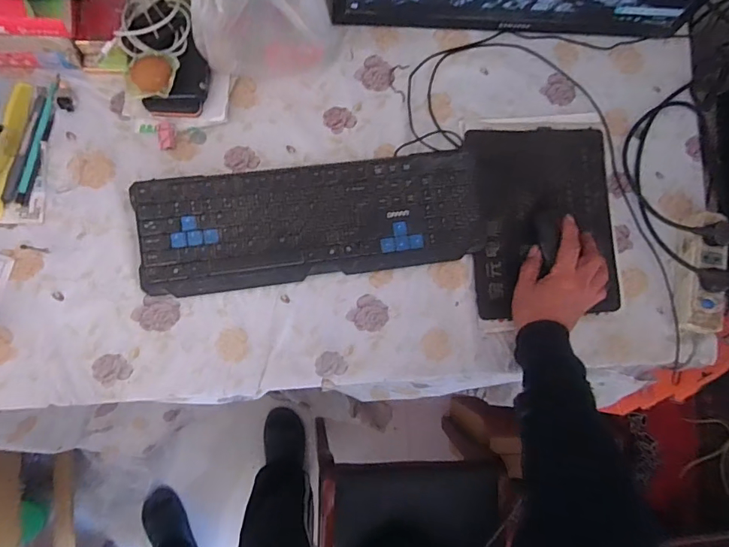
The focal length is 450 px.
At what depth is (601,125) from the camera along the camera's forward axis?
657mm

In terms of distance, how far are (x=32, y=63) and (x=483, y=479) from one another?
1.017 meters

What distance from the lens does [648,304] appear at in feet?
2.131

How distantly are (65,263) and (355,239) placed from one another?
0.350m

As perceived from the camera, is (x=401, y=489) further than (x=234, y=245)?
Yes

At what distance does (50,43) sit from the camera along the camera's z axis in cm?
52.6

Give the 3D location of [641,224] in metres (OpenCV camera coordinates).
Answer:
(0.398, -0.071, 0.649)

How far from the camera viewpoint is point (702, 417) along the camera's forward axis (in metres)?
1.056

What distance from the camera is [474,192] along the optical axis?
60.4 cm

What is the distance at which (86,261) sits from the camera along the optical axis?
54.6 centimetres

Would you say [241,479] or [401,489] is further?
[241,479]

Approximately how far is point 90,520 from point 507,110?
1.478 meters

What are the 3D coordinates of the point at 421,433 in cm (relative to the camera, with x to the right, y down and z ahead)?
(18.2, 51.2, 144.5)

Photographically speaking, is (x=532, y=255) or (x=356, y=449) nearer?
(x=532, y=255)

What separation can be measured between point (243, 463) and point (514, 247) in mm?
1359

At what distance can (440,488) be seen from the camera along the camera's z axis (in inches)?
37.88

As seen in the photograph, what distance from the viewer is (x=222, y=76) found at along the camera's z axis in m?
0.585

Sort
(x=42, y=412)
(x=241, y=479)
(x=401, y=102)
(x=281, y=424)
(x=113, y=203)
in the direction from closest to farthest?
(x=113, y=203) → (x=401, y=102) → (x=42, y=412) → (x=281, y=424) → (x=241, y=479)

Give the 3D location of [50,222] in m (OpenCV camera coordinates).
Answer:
(-0.381, -0.062, 0.547)

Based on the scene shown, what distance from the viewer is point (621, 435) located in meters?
1.252

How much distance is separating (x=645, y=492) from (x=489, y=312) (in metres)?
0.962

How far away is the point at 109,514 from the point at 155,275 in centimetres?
110.7

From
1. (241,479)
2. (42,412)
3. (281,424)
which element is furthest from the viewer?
(241,479)
